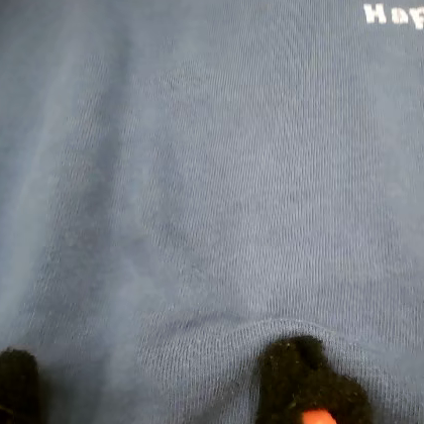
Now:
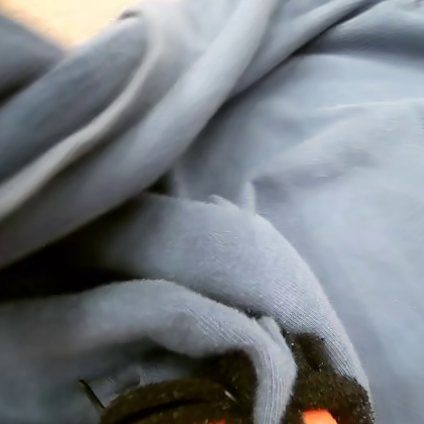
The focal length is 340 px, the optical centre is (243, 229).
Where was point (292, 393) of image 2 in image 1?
moved
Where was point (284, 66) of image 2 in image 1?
out of view
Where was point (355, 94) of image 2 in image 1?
out of view
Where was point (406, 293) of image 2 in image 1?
out of view
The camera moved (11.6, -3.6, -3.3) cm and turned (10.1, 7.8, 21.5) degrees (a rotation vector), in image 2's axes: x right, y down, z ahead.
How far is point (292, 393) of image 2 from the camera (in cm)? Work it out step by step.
In image 1: it moved, so can't triangulate
Depth by eye ≈ 8.4 cm
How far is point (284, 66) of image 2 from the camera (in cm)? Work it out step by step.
In image 1: out of view, so can't triangulate
Depth by eye ≈ 18.5 cm
